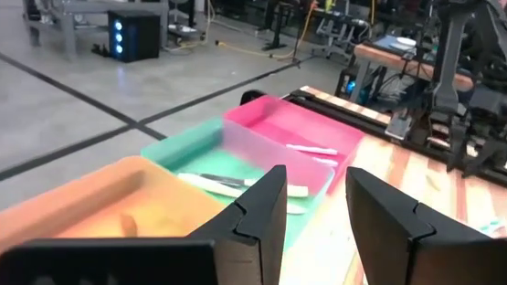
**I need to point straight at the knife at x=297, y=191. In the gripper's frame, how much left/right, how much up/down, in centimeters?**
0.3 cm to the right and 21.7 cm down

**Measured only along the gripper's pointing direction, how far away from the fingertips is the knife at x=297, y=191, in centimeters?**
roughly 33.6 cm

